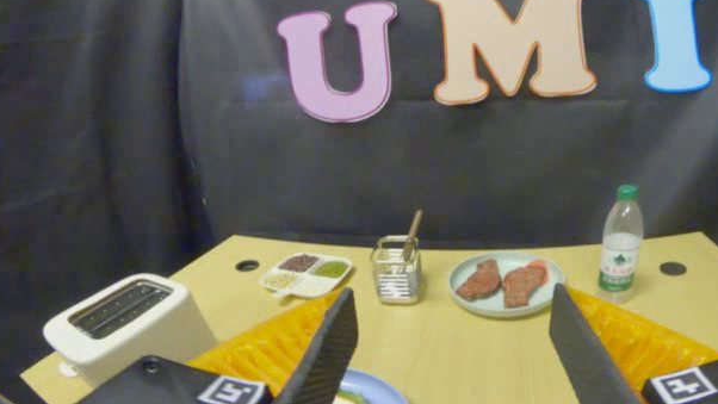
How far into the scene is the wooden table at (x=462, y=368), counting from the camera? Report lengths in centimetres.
48.6

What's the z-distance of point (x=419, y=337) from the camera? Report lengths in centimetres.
56.8

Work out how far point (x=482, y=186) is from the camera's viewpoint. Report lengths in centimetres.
80.9

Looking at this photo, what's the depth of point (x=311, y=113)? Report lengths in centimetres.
87.7

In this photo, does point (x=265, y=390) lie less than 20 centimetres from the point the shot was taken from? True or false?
True.

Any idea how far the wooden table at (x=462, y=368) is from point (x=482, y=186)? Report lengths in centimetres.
46.6

